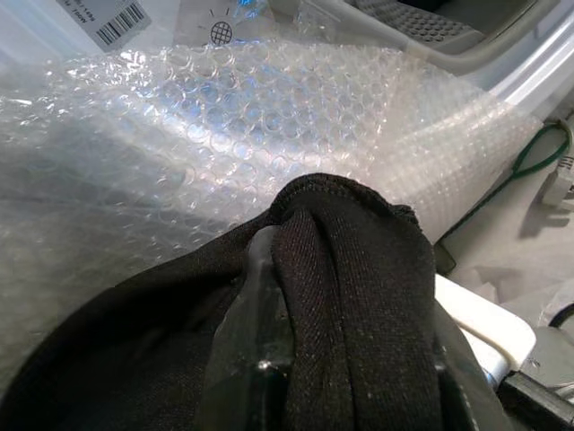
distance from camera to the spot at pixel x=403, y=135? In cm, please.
The depth is 22.2 centimeters.
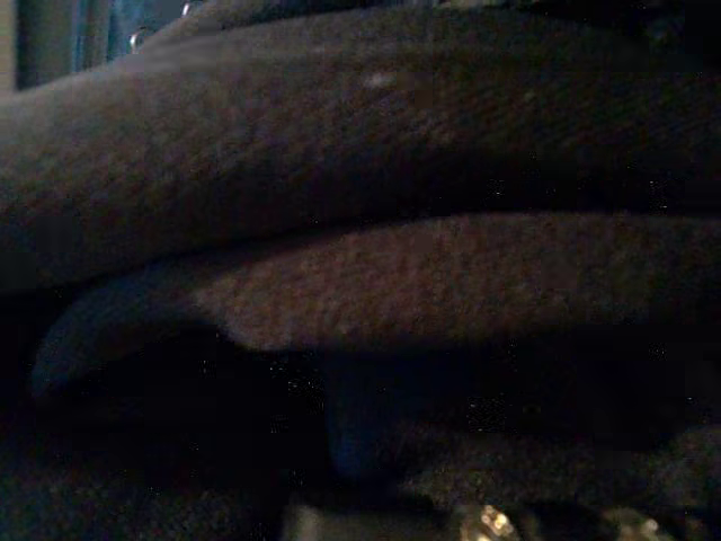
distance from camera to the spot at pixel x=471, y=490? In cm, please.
The depth is 6.3 centimeters.
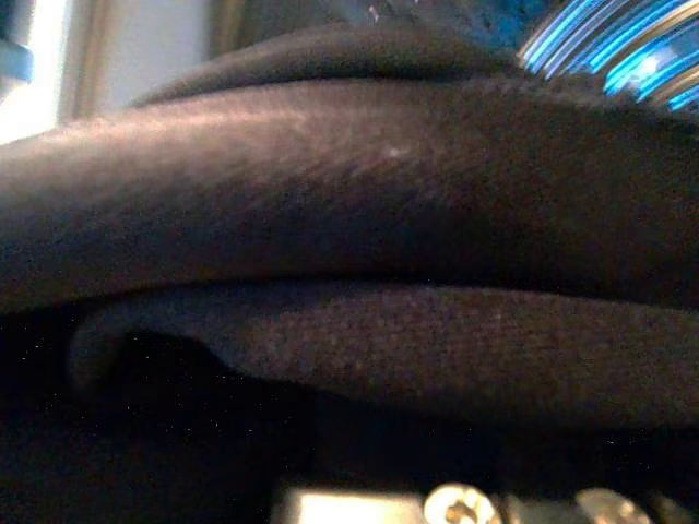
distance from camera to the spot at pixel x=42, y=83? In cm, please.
The depth is 18.2 centimeters.
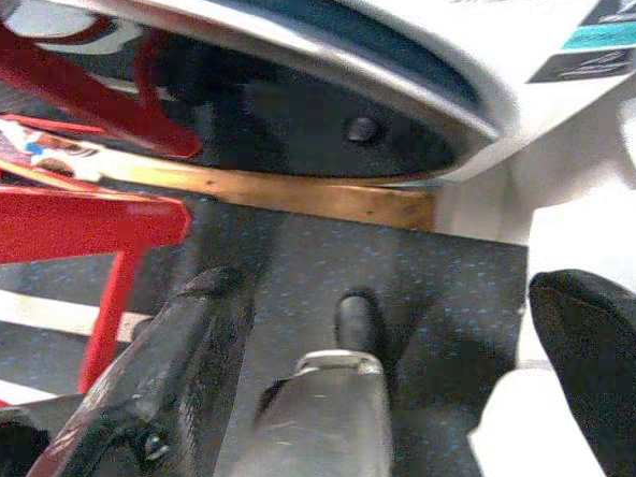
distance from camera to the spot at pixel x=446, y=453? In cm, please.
The depth is 60.6 centimeters.
